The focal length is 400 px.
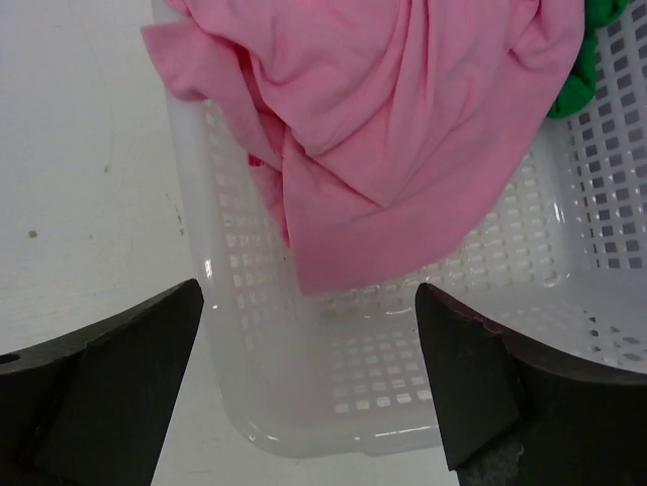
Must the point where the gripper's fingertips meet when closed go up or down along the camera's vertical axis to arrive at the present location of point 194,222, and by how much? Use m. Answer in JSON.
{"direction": "up", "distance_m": 0.029}

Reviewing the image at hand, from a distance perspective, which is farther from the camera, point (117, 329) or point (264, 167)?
point (264, 167)

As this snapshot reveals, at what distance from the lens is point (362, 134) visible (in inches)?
8.48

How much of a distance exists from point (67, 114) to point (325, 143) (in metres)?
0.212

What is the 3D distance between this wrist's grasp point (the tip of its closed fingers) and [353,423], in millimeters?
75

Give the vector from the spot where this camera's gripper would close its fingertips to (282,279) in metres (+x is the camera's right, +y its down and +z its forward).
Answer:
(-0.021, 0.004, 0.109)

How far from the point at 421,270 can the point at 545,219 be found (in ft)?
0.312

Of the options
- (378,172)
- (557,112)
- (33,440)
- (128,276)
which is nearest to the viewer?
(33,440)

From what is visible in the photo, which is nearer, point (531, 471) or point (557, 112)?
point (531, 471)

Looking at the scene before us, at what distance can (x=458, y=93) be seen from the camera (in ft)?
0.724

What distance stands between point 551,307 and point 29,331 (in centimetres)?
36.5

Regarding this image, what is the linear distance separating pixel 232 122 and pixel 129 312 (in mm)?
118

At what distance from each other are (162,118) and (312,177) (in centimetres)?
14.2

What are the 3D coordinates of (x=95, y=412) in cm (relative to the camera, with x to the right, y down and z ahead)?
(-4.8, 3.4, 8.2)

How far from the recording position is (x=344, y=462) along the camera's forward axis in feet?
0.922

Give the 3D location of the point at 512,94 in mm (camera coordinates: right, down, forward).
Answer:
(114, -93, 238)

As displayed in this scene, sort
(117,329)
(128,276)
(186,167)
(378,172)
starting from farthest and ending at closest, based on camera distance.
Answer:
(128,276) > (378,172) > (186,167) > (117,329)

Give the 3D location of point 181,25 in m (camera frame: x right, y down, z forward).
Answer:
(-0.064, -0.100, 0.176)

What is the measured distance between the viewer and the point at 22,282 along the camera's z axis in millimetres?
288

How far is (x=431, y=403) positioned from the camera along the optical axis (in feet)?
0.613

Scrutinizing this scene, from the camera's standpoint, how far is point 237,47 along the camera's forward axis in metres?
0.191

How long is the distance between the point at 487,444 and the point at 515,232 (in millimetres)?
221

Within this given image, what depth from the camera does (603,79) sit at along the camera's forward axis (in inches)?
9.24

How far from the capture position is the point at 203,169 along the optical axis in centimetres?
18.5

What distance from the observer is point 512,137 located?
24.5 centimetres

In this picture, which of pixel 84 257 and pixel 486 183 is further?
pixel 84 257

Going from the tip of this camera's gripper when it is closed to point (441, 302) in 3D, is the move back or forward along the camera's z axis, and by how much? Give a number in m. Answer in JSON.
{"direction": "back", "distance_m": 0.025}
